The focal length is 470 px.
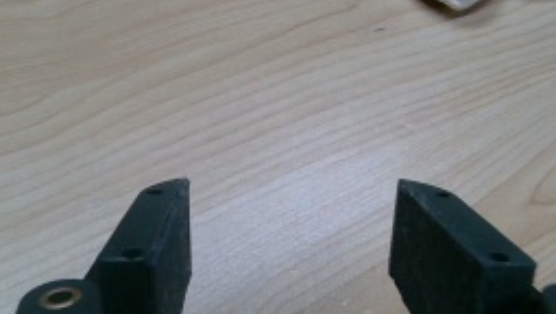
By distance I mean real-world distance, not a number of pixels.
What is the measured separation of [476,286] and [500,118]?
6.17 inches

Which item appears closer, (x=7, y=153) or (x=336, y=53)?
(x=7, y=153)

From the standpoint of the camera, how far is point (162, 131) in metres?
0.17

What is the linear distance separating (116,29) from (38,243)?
109mm

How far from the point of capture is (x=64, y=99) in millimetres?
177

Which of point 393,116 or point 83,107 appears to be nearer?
point 83,107

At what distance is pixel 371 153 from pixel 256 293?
75mm

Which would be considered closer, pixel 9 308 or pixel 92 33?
pixel 9 308

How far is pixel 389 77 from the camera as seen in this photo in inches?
8.51

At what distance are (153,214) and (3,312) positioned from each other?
7.4 cm

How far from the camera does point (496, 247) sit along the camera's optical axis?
0.247 ft

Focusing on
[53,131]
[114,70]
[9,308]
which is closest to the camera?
[9,308]

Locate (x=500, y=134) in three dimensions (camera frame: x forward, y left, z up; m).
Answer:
(0.204, -0.092, 0.009)

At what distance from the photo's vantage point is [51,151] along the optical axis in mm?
161

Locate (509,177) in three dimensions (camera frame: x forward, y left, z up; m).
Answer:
(0.188, -0.089, -0.008)

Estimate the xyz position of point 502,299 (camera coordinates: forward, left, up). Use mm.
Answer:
(71, -33, -21)

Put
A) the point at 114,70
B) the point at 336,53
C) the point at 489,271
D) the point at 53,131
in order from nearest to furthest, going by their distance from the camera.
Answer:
the point at 489,271 → the point at 53,131 → the point at 114,70 → the point at 336,53

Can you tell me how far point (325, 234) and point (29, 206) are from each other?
3.83 inches

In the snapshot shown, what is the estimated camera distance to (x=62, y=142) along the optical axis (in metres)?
0.16

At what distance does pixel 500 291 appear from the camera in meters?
0.07

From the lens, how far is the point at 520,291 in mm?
71

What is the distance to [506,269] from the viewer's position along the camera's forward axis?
70 mm

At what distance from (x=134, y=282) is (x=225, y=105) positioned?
12.5 centimetres
